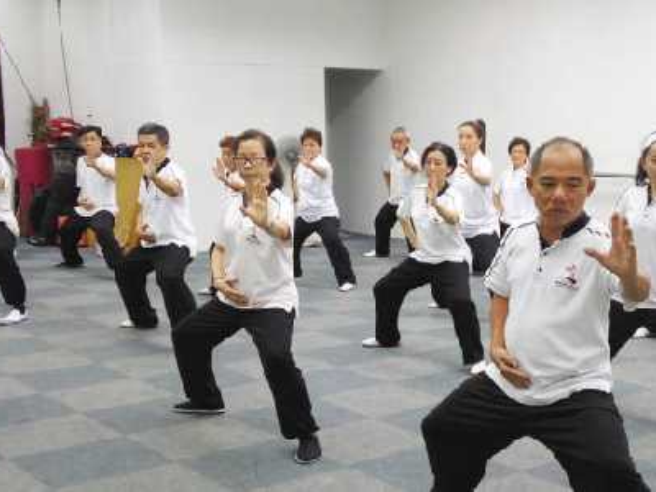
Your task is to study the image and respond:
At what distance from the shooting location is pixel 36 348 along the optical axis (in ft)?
16.9

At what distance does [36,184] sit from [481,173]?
5738mm

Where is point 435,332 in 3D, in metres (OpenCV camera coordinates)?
(0.70, 0.56, 5.60)

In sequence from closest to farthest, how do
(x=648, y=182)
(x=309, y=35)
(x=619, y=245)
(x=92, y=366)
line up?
(x=619, y=245) → (x=648, y=182) → (x=92, y=366) → (x=309, y=35)

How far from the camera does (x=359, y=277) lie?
7.79 meters

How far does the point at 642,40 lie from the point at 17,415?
637cm

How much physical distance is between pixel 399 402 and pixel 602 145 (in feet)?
16.1

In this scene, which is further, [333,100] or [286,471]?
[333,100]

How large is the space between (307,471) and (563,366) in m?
1.34

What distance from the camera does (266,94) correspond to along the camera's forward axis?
32.2 ft

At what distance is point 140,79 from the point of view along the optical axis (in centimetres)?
941

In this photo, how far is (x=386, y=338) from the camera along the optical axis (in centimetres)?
515

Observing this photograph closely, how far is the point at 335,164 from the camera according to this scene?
11398 millimetres

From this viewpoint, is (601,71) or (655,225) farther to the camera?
(601,71)

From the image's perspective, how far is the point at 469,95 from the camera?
945cm

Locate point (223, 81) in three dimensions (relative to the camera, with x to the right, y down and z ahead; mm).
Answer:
(-1169, -1848, 9504)

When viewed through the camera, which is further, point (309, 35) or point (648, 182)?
point (309, 35)

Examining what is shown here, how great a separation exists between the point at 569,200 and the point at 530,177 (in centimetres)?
12

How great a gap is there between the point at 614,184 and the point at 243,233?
5.51 meters

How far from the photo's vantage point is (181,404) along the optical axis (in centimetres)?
396

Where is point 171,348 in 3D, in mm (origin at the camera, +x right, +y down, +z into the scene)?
(-948, 620, 5115)

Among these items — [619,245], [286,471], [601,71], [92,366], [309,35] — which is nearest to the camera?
[619,245]

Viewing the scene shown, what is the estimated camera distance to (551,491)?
10.0 feet
